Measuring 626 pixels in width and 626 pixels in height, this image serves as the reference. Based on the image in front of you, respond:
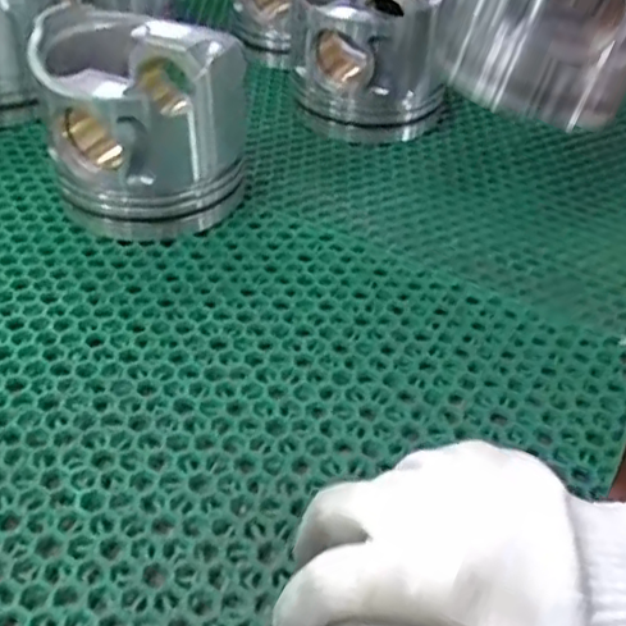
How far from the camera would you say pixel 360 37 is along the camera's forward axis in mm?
507

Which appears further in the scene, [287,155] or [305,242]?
[287,155]

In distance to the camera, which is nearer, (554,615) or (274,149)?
(554,615)

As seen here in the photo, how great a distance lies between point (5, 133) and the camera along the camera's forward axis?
52.6cm

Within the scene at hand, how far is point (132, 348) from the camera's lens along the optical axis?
382mm

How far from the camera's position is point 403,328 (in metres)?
0.400

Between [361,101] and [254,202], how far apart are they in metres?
0.115

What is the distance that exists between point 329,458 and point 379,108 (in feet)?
0.953

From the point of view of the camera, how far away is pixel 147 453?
336mm

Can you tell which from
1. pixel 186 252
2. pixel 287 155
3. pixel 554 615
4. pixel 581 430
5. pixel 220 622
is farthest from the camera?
pixel 287 155

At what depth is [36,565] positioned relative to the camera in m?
0.296

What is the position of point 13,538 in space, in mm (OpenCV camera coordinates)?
(-115, 87, 304)

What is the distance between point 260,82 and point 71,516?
398 millimetres

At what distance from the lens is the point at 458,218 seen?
48.9cm

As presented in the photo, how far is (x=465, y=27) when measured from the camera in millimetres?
409

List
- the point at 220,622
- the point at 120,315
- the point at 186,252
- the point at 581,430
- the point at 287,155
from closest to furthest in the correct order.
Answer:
the point at 220,622
the point at 581,430
the point at 120,315
the point at 186,252
the point at 287,155

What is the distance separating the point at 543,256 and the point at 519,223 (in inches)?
1.44

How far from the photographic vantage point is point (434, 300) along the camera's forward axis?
1.374 feet

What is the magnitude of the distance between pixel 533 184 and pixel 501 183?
2.1cm

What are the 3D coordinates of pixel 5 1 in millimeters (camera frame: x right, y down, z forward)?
(-198, -201, 508)

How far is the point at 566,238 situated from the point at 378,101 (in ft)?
0.526

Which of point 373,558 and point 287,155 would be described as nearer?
point 373,558

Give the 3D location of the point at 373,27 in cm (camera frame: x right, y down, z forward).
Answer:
(3.9, -18.4, 50.2)
